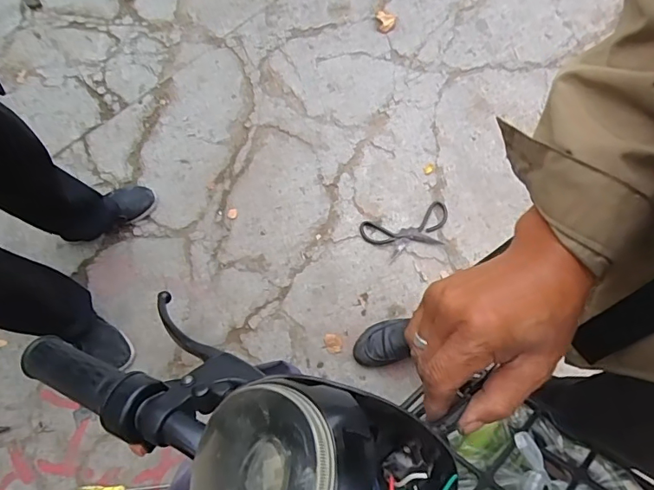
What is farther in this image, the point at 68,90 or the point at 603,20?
the point at 603,20

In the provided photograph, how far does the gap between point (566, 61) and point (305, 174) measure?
861 mm

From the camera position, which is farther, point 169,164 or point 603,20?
point 603,20

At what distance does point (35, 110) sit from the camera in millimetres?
1320

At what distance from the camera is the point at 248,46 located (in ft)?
4.782

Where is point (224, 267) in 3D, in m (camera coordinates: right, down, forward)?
(-0.266, 0.060, 1.229)

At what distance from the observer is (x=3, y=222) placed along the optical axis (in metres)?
1.212

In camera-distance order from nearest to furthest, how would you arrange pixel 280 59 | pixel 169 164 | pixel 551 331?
pixel 551 331, pixel 169 164, pixel 280 59

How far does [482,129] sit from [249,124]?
65.6 cm

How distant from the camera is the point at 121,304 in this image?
1.167 metres

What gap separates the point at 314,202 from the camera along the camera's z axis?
1307 mm

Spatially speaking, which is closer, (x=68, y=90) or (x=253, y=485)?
(x=253, y=485)

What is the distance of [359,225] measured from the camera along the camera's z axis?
1.285 metres

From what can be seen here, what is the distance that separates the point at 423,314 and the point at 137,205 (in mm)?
1066

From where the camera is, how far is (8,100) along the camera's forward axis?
130.9 cm

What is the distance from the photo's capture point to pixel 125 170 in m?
1.299

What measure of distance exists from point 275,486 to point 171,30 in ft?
4.944

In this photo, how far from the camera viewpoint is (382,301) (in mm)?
1225

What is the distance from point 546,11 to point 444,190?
2.410ft

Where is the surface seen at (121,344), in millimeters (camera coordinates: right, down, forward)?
(-495, 239, 1123)

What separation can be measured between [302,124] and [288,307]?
53.5 cm

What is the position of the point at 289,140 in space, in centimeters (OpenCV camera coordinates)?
(-10.7, -29.4, 136.6)

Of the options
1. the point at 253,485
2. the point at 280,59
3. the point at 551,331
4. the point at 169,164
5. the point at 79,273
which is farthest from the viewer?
the point at 280,59
